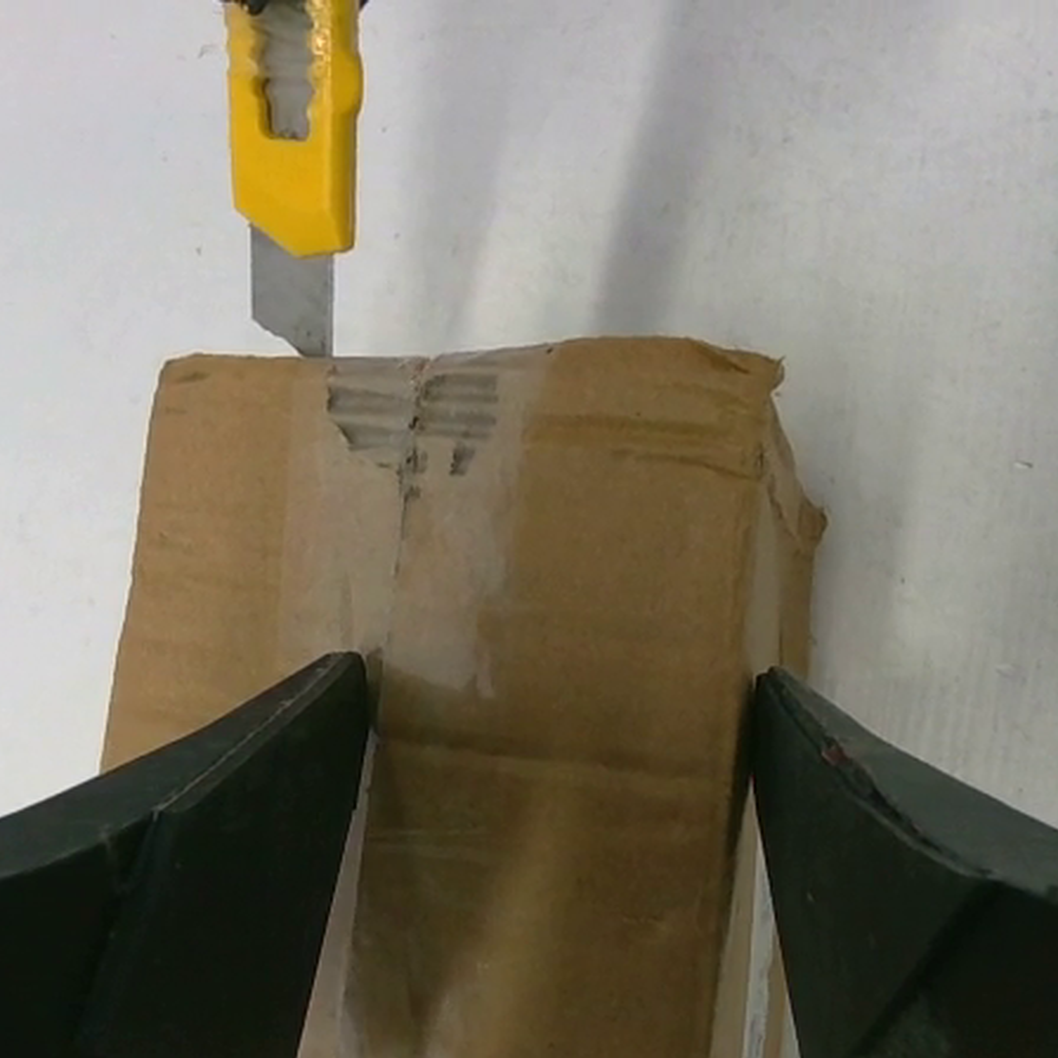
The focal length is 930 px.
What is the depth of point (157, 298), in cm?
35.0
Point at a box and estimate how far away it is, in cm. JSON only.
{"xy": [560, 537], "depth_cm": 13.8}
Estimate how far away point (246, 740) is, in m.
0.106
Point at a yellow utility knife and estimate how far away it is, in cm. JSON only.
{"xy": [294, 48], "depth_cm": 15.3}
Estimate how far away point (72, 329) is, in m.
0.364
